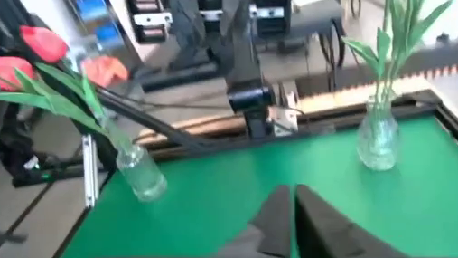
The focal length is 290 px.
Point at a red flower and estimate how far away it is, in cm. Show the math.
Location: (47, 43)
Edges: (33, 49), (51, 31)
Size in the image = √((51 - 33)² + (49 - 31)²) = 25 px
True size ≈ 3.2 cm
Distance = focal length × true size / size in the image = 290 × 3.2 / 25 = 37.1 cm
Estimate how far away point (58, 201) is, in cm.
216.7
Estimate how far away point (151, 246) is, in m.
0.48
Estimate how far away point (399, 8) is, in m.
0.35
